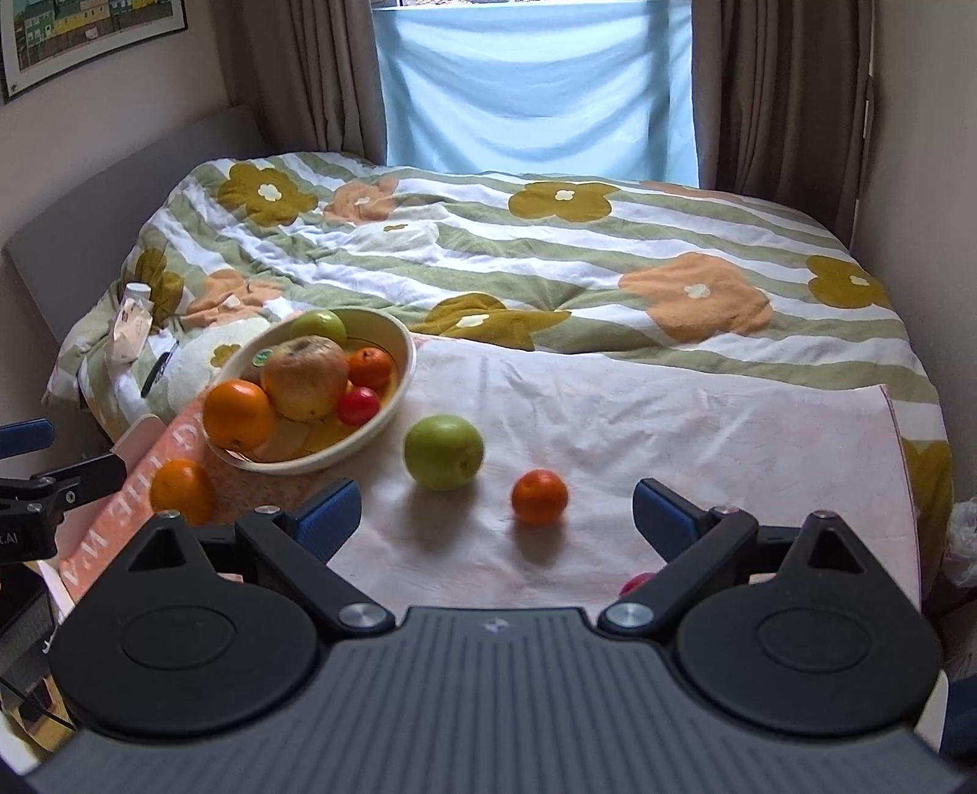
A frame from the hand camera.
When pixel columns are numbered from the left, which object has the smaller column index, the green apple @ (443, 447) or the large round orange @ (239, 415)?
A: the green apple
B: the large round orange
B
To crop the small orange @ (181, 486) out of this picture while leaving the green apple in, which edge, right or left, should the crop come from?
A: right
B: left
B
